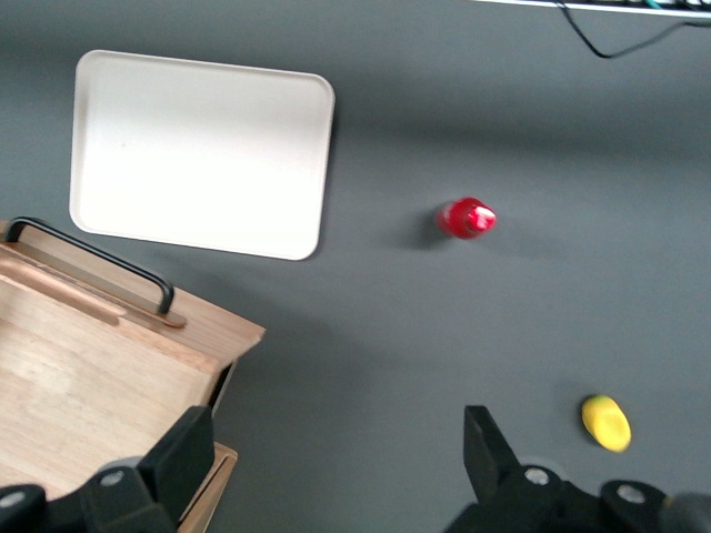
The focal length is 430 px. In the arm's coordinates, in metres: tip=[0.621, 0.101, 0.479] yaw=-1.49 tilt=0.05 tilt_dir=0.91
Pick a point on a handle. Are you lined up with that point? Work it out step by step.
Handle: at (20, 222)
Where the gripper would land: (368, 271)
Error right in the image ≈ -0.317 m
Error up in the image ≈ 0.078 m
Image right, in the arm's axes = (cos(yaw), sin(yaw)) = (cos(-1.49), sin(-1.49)) = (0.081, -0.997)
Image up, in the arm's axes = (-sin(yaw), cos(yaw)) = (0.997, 0.081)
Move = error right × image right + error up × image up = -0.317 × (0.081, -0.997) + 0.078 × (0.997, 0.081) = (0.052, 0.322) m
Target = tip + move = (0.621, 0.101) + (0.052, 0.322) = (0.673, 0.423) m
Length of the move = √(0.052² + 0.322²) = 0.326 m
Lined up (within 0.02 m)? 0.326 ≥ 0.02, so no
